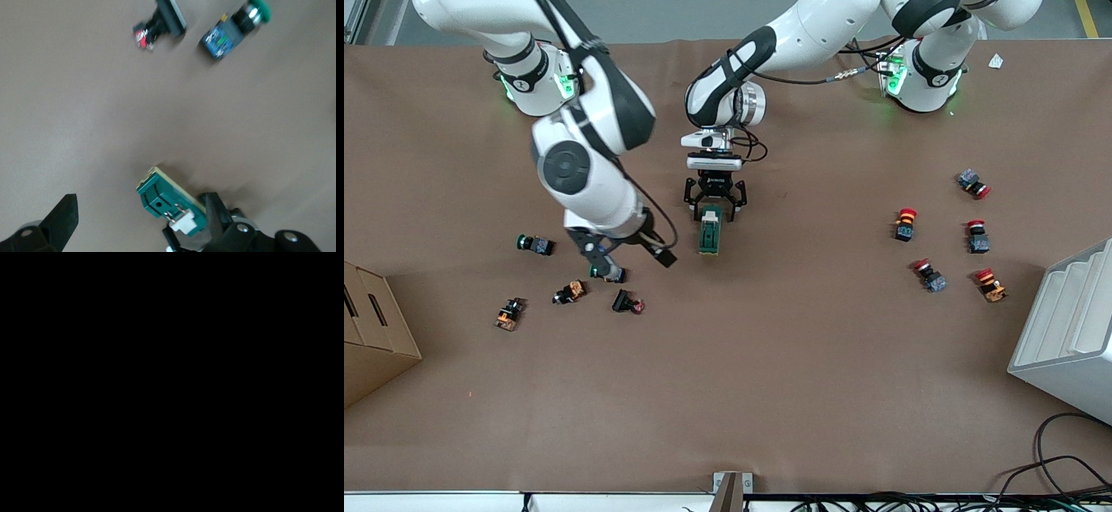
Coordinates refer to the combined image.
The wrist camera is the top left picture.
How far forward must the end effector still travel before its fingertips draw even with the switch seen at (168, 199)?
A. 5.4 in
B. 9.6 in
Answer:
A
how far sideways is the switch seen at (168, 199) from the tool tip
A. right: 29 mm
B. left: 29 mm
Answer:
A
